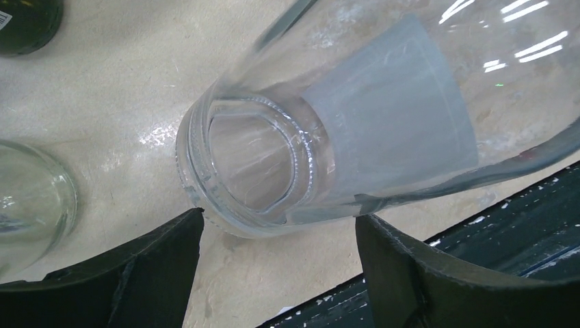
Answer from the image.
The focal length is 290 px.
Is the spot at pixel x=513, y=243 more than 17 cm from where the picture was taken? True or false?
true
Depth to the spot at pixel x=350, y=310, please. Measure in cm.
~23.0 cm
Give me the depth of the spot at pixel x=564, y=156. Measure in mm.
~237 mm
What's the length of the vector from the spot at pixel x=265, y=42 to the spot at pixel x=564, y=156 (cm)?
~25.5 cm
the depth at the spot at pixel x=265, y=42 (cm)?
~20.4 cm
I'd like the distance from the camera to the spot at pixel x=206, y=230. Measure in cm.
~21.5 cm
